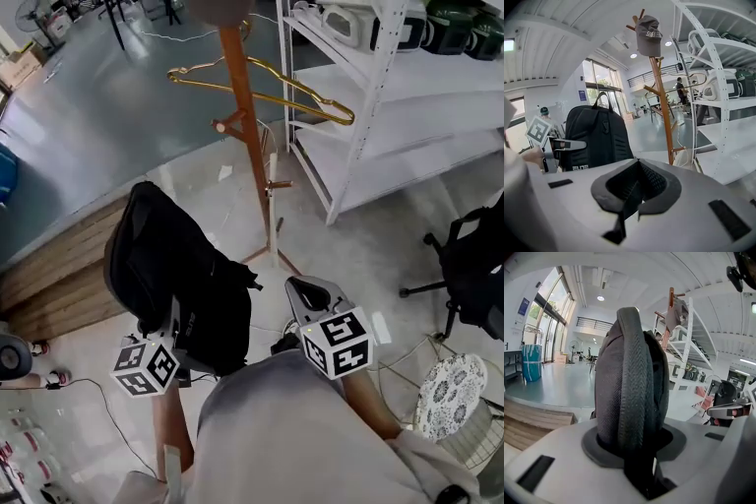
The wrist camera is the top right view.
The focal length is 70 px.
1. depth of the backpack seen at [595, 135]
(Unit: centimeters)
That's 27 cm.
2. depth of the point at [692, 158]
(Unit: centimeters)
That's 90 cm.
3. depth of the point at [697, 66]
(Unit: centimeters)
That's 49 cm.
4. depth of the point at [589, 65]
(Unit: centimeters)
That's 325 cm.
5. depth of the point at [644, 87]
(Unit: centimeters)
That's 27 cm.
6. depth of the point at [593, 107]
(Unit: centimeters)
That's 28 cm.
